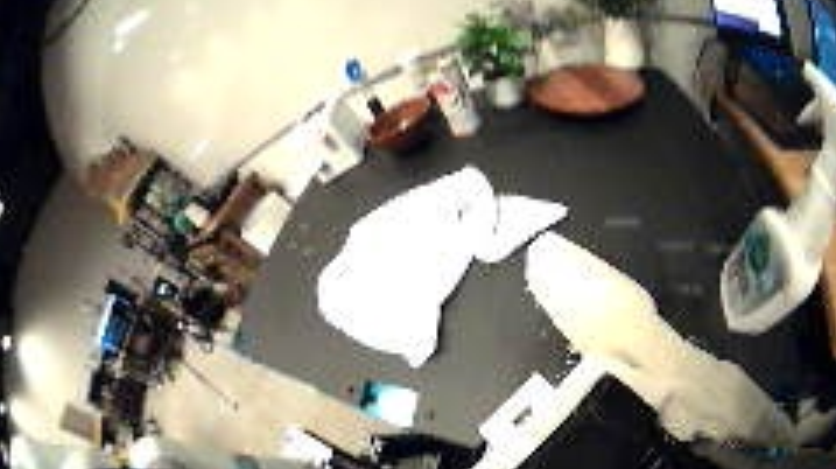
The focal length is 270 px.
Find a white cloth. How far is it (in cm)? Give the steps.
Position in the image: (404, 257)
Opposite edges: (351, 333), (490, 186)
Size in the image = √((490 − 351)² + (333 − 186)²) = 202 px
Actual size ≈ 32.6 cm
Distance from the camera = focal length × actual size / size in the image = 270 × 32.6 / 202 = 43.6 cm
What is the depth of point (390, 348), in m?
0.371
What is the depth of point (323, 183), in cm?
80.4
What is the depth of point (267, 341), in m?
0.547
